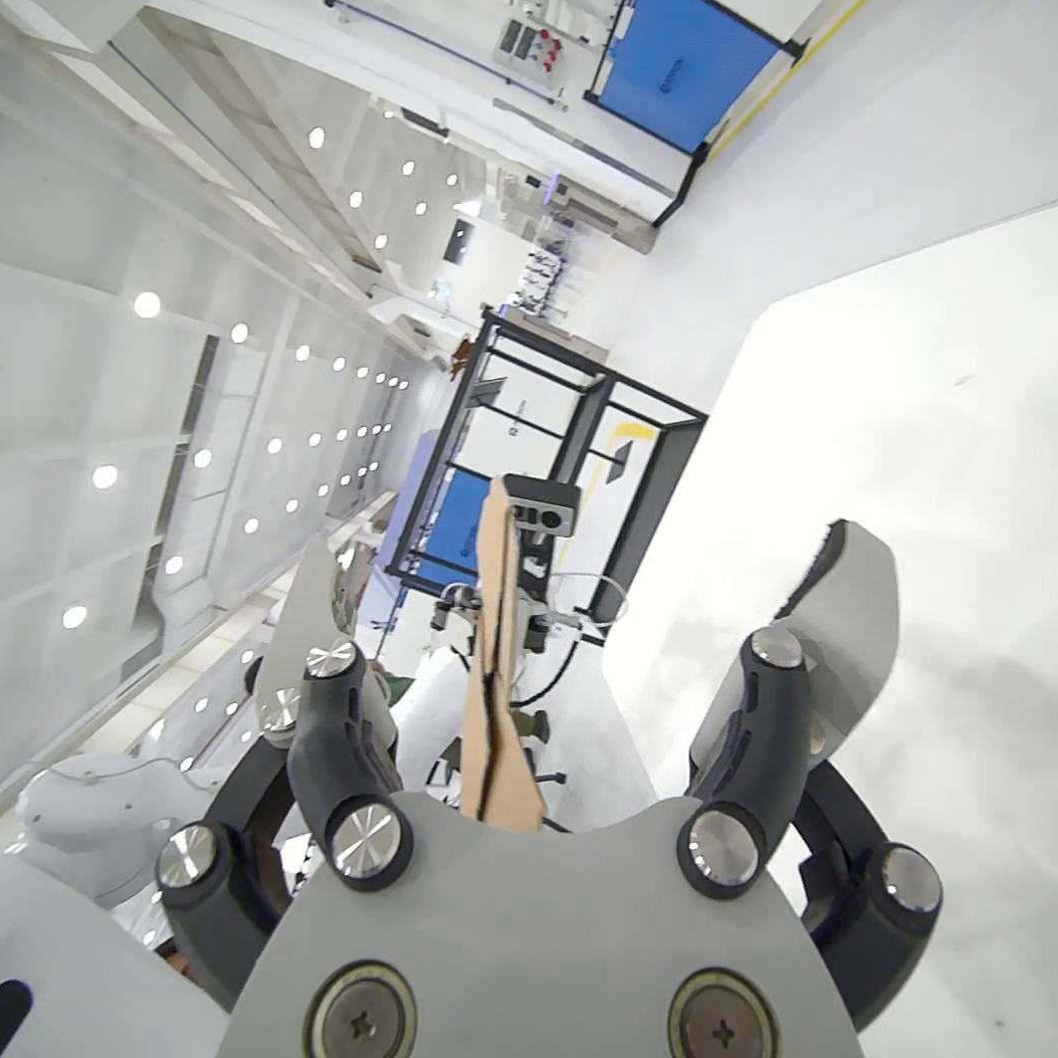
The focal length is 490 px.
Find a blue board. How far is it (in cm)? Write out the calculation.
Location: (683, 61)
Edge pixels: (624, 38), (737, 98)
Apparent span = √((737 - 624)² + (98 - 38)²) = 128 px
Actual span ≈ 77.6 cm
Depth = focal length × actual span / apparent span = 490 × 77.6 / 128 = 297.1 cm
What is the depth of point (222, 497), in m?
4.679
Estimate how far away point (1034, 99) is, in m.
1.036
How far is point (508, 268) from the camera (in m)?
5.389
